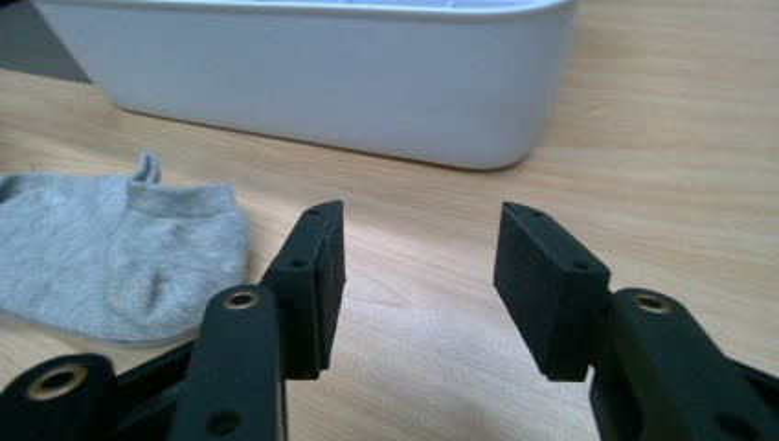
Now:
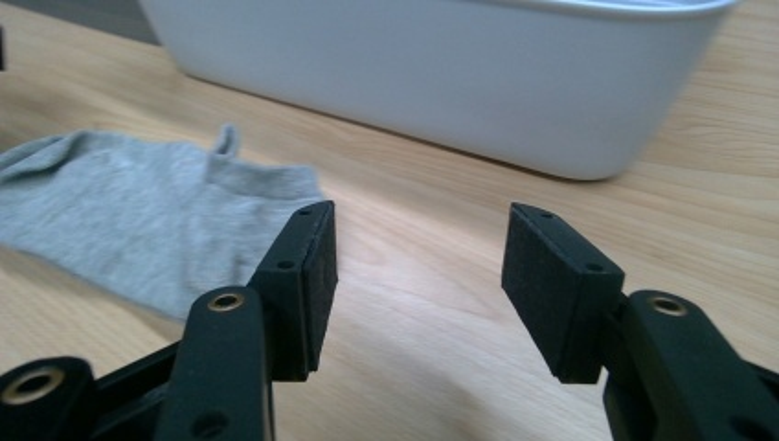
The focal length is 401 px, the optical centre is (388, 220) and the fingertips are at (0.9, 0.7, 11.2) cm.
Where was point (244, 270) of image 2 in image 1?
[165, 286]
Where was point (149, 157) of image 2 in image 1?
[80, 191]
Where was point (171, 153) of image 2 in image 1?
[100, 185]
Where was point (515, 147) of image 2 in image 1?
[423, 145]
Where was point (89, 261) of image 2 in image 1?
[16, 297]
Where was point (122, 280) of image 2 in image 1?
[50, 310]
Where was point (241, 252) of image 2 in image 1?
[161, 270]
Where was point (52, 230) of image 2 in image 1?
out of view
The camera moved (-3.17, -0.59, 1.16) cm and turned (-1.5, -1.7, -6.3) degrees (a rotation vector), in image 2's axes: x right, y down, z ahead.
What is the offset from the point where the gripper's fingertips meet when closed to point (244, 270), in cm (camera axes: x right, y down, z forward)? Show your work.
Match in image 1: (165, 286)
Lens distortion: small
Corrected for the turn = (165, 286) rotated by (1.5, 1.7, 6.3) degrees = (176, 251)
Parallax in x = 176 - 244 = -68 px
Pixels from centre = 176 - 388 = -212 px
Depth = (focal length × move right - pixels from centre × move ahead) / parallax = (401 × (-3.17) - (-212) × 1.16) / (-68) = (-1271.17 - (-245.92)) / (-68) = -1025.25 / (-68) = 15.1 cm
Right of the camera = (x - centre x) × depth / focal length = (244 - 388) × 15.1 / 401 = -5.4 cm
Down from the camera = (y - centre y) × depth / focal length = (270 - 220) × 15.1 / 401 = 1.9 cm
From the fingertips = (right, down, depth) - fingertips = (-5.4, 1.9, 15.1) - (0.9, 0.7, 11.2) = (-6.3, 1.2, 3.9) cm
If I closed now, would that point be between the fingertips? no
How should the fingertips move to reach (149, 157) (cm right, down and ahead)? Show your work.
Match in image 1: (80, 191)
Lens distortion: small
Corrected for the turn = (80, 191) rotated by (1.5, 1.7, 6.3) degrees = (103, 149)
Parallax in x = 103 - 149 = -46 px
Pixels from centre = 103 - 388 = -285 px
Depth = (focal length × move right - pixels from centre × move ahead) / parallax = (401 × (-3.17) - (-285) × 1.16) / (-46) = (-1271.17 - (-330.6)) / (-46) = -940.57 / (-46) = 20.4 cm
Right of the camera = (x - centre x) × depth / focal length = (149 - 388) × 20.4 / 401 = -12.2 cm
Down from the camera = (y - centre y) × depth / focal length = (157 - 220) × 20.4 / 401 = -3.2 cm
From the fingertips = (right, down, depth) - fingertips = (-12.2, -3.2, 20.4) - (0.9, 0.7, 11.2) = (-13.1, -3.9, 9.2) cm
If I closed now, would that point be between the fingertips? no
